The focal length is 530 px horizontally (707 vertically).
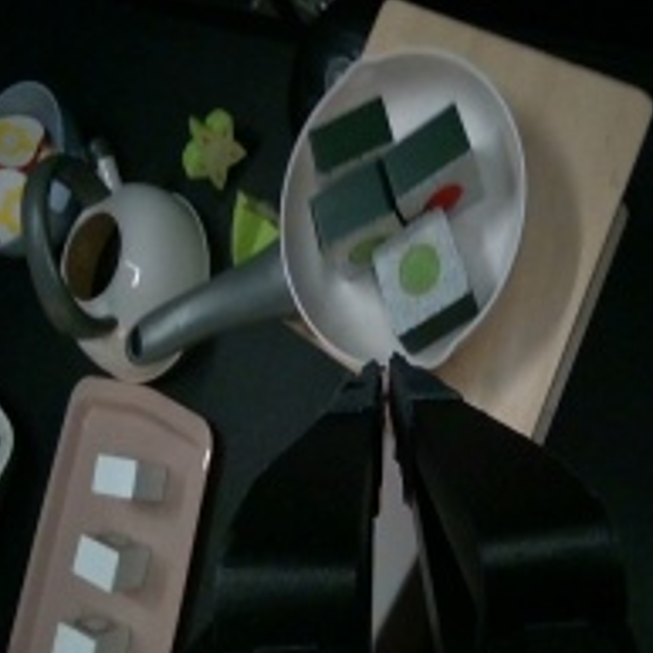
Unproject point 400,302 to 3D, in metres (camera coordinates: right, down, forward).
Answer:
(0.034, -0.008, 0.239)

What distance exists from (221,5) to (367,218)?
321 mm

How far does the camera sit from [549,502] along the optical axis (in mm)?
76

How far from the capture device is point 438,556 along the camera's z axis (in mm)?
110

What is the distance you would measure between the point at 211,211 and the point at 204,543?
0.208 meters

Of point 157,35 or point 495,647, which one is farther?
point 157,35

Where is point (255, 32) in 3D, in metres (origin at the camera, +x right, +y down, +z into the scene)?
(-0.064, -0.200, 0.484)

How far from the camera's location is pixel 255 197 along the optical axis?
42.5cm

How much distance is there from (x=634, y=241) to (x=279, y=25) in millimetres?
315

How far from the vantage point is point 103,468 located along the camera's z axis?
416 mm

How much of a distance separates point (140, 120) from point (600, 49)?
410 mm

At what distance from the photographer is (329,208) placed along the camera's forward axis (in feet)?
0.806

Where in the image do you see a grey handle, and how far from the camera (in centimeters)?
(218, 299), 27.1 centimeters

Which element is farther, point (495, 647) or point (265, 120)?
point (265, 120)

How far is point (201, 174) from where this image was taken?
44.8cm

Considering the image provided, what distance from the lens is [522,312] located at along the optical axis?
0.245 m

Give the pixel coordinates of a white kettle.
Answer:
[120, 241]

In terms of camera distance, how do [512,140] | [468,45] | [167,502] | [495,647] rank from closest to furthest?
[495,647] → [512,140] → [468,45] → [167,502]

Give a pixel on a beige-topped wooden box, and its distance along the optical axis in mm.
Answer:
[590, 147], 244 mm

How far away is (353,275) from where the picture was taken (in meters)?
0.271
